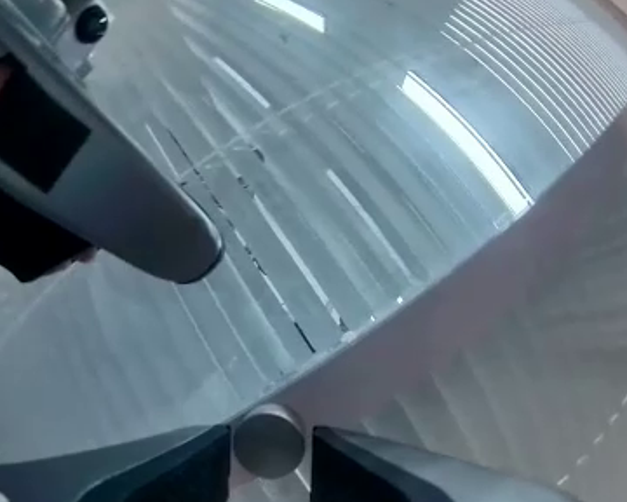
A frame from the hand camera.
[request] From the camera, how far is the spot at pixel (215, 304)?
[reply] It's roughly 6.2 inches from the lens.
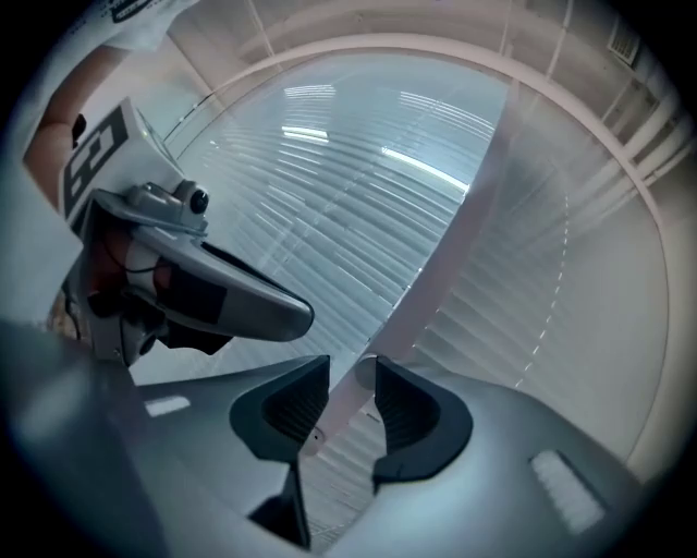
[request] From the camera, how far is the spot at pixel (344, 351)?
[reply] It's roughly 7.1 inches from the lens.
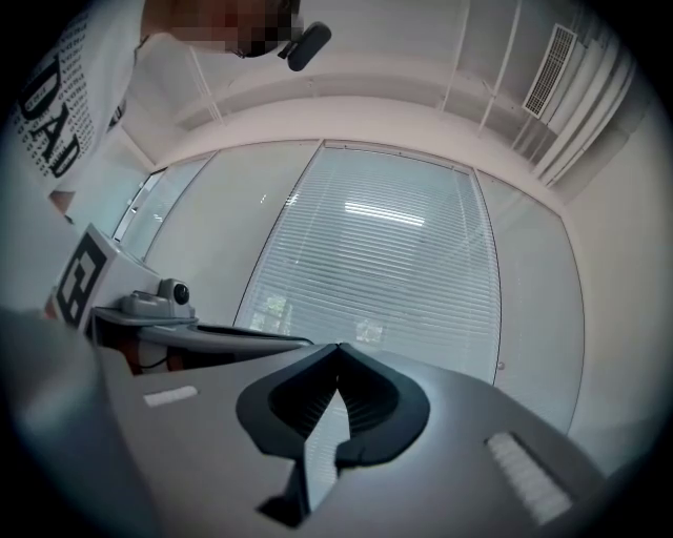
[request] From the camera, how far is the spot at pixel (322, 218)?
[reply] It's roughly 29.4 inches from the lens.
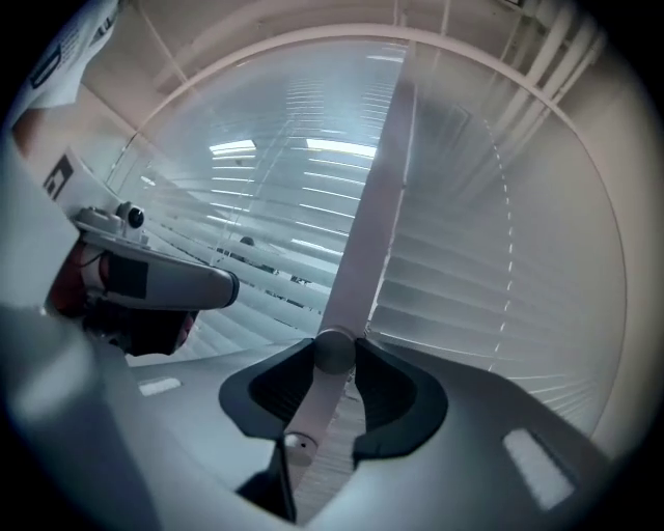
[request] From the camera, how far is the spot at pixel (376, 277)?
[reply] It's roughly 4.8 inches from the lens.
